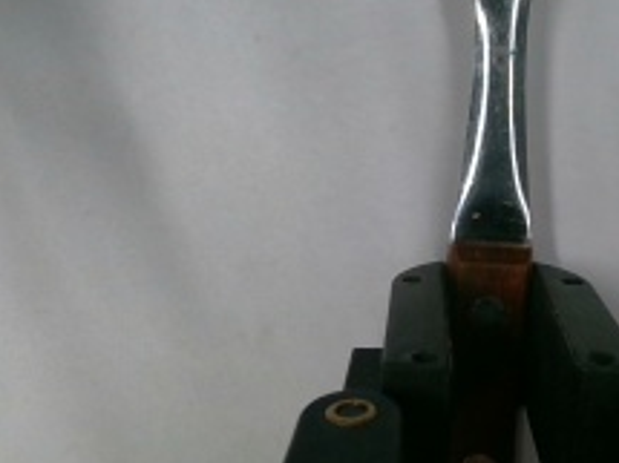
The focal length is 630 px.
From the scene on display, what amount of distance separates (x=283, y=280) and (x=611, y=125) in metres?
0.06

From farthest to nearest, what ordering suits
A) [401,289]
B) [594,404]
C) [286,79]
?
[286,79] > [401,289] > [594,404]

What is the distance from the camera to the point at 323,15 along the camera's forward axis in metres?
0.11

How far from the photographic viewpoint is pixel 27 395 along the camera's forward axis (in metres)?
0.13

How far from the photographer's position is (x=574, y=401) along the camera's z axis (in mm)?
66

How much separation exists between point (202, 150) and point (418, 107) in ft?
0.12

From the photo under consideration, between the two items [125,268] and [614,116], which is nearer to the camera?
[614,116]

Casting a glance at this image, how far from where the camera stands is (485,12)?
9.0cm

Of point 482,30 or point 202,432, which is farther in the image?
point 202,432

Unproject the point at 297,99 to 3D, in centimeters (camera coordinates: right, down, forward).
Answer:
(-0.1, -2.2, 10.8)

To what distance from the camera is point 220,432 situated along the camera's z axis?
0.391 feet

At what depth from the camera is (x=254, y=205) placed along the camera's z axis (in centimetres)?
11.2

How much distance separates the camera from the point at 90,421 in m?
0.12

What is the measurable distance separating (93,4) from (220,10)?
2.2 centimetres

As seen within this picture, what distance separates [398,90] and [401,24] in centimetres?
1.0

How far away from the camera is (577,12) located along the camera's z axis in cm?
9.6

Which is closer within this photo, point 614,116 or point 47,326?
point 614,116

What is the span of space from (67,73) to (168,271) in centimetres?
3.8

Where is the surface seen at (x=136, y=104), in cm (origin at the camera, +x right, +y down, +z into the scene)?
(-2.9, -2.1, 11.5)

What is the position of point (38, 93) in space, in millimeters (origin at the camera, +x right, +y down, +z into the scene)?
(-46, -24, 119)

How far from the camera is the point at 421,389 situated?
0.07 meters

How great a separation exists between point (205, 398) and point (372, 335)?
0.03 metres

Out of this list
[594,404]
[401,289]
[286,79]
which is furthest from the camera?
[286,79]
